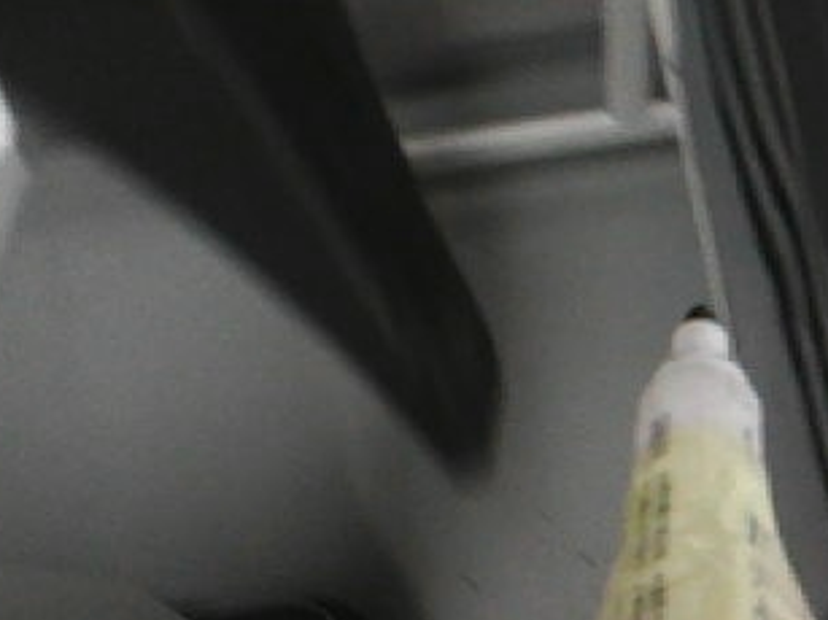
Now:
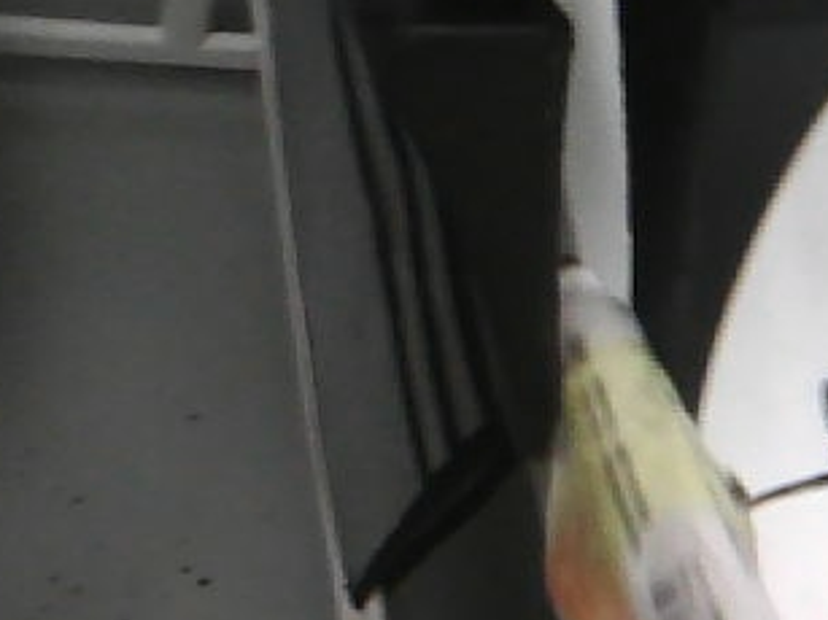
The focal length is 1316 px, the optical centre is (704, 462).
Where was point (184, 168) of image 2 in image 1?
[645, 233]
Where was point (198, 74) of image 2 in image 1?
[647, 149]
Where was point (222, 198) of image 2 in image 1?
[681, 255]
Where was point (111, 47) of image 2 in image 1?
[570, 132]
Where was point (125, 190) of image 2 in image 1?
[596, 264]
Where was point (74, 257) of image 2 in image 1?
[559, 336]
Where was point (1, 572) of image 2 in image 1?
out of view
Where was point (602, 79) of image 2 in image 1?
out of view
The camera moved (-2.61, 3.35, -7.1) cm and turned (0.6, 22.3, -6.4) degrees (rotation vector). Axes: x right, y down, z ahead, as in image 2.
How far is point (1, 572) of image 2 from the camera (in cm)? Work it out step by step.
Same point in image 1: out of view, so can't triangulate
Depth ≈ 102.8 cm
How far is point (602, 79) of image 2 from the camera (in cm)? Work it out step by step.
Same point in image 1: out of view, so can't triangulate
Depth ≈ 36.8 cm
